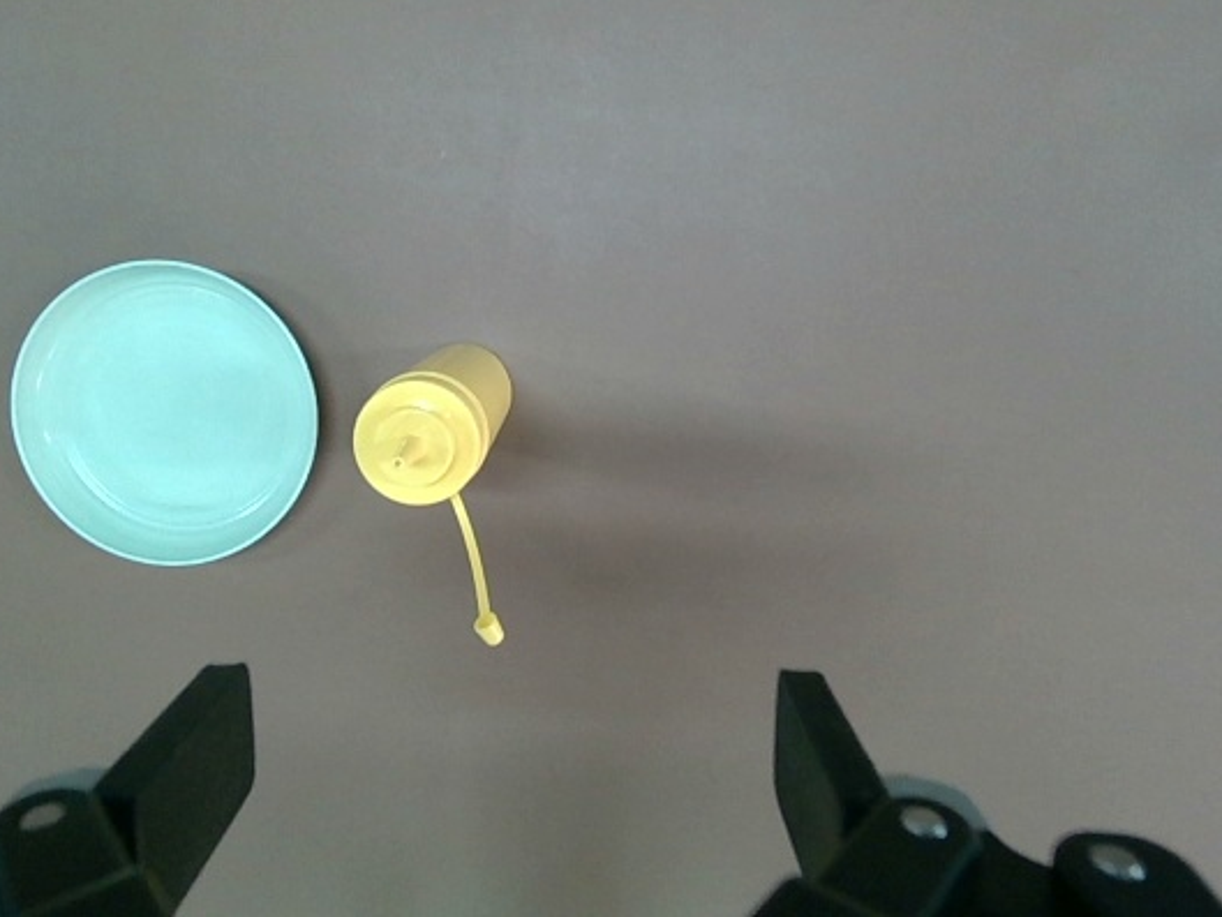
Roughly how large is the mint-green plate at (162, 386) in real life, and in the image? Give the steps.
True size ~ 19.6 cm
Edges: (12, 413), (317, 413)
Size in pixels = 317 - 12 = 305 px
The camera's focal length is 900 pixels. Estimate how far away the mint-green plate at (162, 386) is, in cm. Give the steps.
Depth = focal length * true size / size in pixels = 900 * 19.6 / 305 = 57.8 cm
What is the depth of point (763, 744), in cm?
61.5
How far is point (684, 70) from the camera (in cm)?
56.5
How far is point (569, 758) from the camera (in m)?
0.618
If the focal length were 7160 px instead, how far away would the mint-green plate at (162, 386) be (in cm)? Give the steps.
Depth = focal length * true size / size in pixels = 7160 * 19.6 / 305 = 460.1 cm
